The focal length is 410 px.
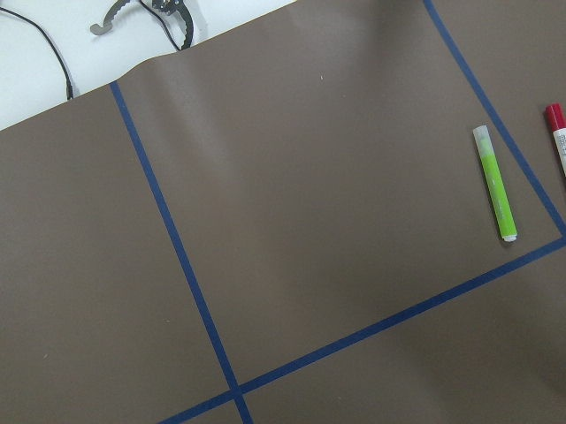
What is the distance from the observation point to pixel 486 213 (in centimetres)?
46.3

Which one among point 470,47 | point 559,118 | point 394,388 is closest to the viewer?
point 394,388

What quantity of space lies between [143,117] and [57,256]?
0.643ft

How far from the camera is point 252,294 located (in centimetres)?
46.2

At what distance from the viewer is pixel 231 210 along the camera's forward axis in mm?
481

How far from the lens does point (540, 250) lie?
453 mm

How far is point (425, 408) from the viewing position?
430 mm

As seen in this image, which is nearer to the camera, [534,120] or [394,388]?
[394,388]

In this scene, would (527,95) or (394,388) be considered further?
(527,95)

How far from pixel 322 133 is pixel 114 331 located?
0.33 metres

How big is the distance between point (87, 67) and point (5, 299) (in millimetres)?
365

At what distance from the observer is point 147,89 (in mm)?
514

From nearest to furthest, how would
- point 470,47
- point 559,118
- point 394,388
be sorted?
point 394,388 < point 559,118 < point 470,47

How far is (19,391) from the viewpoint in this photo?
1.496 feet

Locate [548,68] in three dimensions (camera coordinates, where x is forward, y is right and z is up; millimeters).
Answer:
(490, 319, 175)

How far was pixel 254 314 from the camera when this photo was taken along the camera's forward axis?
1.501 feet

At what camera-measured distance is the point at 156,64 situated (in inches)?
20.40

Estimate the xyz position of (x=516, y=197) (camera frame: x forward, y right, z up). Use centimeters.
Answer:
(46.5, 26.5, 1.9)

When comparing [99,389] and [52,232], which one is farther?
[52,232]

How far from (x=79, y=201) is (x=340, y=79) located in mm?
350

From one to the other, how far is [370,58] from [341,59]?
0.04m

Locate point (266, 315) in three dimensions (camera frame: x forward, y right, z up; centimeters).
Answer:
(45.7, -1.8, -11.4)

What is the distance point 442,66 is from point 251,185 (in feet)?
0.90
